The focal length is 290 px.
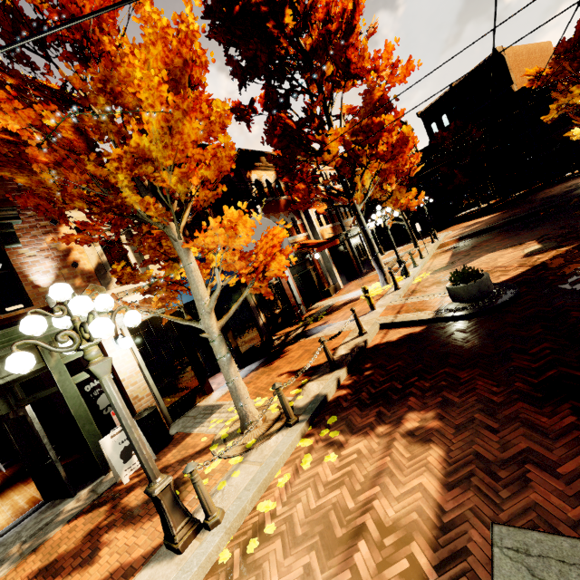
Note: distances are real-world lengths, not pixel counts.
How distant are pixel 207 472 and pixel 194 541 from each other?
4.49ft

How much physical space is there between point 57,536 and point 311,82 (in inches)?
692

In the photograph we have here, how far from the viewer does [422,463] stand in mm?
3609

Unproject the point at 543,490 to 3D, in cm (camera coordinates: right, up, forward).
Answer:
(240, -190, 275)

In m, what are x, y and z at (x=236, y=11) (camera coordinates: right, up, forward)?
(-2.10, 10.83, 11.27)

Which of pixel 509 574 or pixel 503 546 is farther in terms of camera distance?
pixel 503 546

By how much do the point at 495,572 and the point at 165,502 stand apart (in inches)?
140

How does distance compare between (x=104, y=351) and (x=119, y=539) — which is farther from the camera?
(x=104, y=351)

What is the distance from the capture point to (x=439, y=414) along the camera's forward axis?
169 inches

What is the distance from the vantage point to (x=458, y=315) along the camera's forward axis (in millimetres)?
7090

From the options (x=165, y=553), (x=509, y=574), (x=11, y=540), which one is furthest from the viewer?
(x=11, y=540)

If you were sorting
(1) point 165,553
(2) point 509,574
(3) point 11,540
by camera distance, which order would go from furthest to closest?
1. (3) point 11,540
2. (1) point 165,553
3. (2) point 509,574

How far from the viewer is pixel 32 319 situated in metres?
3.23

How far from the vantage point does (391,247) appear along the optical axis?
111ft

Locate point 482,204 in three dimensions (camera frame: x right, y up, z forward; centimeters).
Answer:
(2422, 1077, 3647)

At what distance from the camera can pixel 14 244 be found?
6438mm

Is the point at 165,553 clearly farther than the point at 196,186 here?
No

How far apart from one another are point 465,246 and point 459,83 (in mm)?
28918

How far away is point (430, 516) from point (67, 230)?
9.09 m

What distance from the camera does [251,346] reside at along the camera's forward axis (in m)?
11.2

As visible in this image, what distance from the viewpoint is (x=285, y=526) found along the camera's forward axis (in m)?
3.56

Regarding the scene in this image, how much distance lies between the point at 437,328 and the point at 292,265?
9.90 meters

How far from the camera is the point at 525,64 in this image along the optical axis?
30.7 meters
